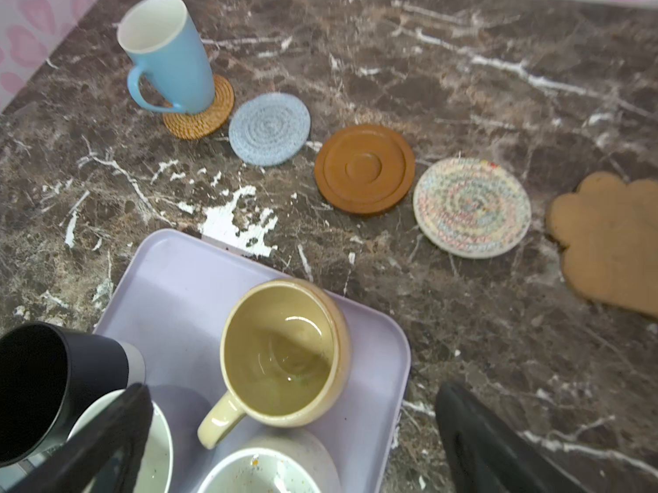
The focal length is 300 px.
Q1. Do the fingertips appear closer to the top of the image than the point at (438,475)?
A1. Yes

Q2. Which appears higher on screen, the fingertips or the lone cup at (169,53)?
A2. The lone cup at (169,53)

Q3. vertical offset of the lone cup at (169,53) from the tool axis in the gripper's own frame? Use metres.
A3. Up: 0.103 m

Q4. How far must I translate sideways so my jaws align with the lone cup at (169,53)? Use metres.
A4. Left: 0.128 m

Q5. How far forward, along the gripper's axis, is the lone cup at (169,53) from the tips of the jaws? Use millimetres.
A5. 307 mm

